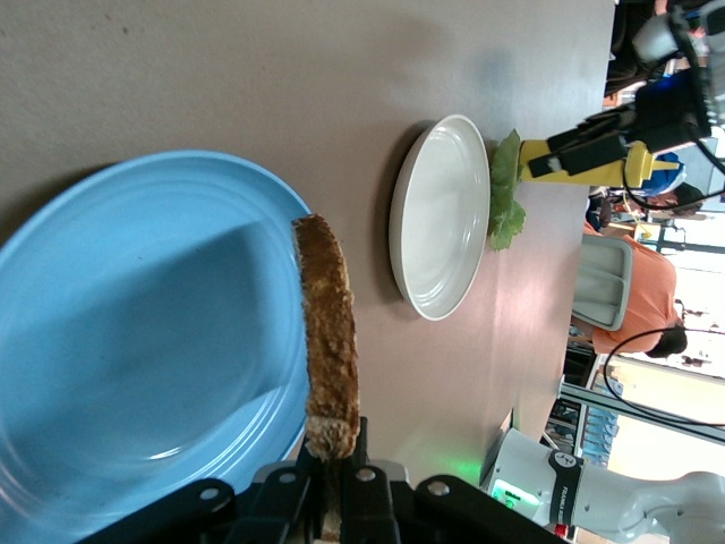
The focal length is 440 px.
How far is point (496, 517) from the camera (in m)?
0.098
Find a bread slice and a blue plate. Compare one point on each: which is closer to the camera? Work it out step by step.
Bread slice: at (333, 401), depth ≈ 12.3 cm
Blue plate: at (154, 354), depth ≈ 21.5 cm
Compare the depths: 12.3 < 21.5
Answer: bread slice
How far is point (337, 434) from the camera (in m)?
0.123
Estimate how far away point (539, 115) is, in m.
0.736
